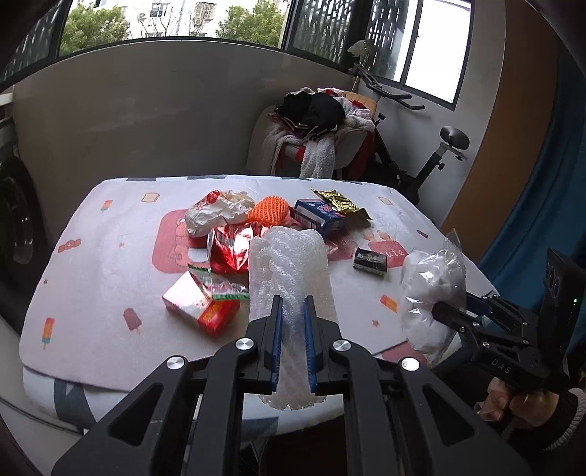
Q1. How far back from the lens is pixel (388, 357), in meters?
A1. About 0.260 m.

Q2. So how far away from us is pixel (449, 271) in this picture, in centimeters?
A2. About 16.6 cm.

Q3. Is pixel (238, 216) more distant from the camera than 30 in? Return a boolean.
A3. False

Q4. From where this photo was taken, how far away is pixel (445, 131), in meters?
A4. About 1.005 m.

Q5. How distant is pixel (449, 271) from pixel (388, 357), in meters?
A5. About 0.162 m.

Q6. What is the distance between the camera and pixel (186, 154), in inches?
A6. About 41.6 in.

